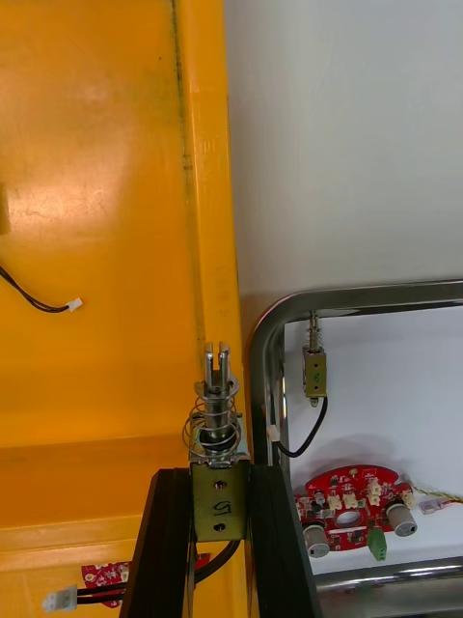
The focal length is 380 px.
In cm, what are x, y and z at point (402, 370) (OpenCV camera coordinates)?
(12.4, 4.8, 25.9)

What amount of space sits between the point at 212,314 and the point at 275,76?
14.4 cm

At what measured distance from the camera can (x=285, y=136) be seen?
22.2 cm

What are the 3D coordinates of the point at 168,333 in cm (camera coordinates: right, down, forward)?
(-3.5, 2.2, 24.4)

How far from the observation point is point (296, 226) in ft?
0.768

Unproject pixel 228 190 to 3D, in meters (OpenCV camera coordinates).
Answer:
(0.003, -0.047, 0.163)

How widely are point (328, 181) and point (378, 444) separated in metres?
0.187

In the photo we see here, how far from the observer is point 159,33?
0.205m

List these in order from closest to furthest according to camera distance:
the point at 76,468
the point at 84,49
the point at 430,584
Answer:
the point at 84,49 < the point at 76,468 < the point at 430,584

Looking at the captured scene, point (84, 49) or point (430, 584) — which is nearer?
point (84, 49)

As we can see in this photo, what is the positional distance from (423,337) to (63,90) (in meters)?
0.269

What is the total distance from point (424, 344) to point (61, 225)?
0.247 m

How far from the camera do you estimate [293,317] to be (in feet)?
0.804

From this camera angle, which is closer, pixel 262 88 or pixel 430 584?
pixel 262 88

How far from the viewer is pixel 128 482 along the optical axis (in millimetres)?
219

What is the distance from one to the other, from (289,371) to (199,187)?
0.143 m

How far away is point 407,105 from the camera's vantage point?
223 mm

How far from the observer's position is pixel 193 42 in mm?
150

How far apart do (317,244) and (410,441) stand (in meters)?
0.161

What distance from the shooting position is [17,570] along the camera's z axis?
0.663 feet

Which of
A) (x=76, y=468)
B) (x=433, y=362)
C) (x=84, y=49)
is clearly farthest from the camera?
(x=433, y=362)

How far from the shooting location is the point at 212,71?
153 mm
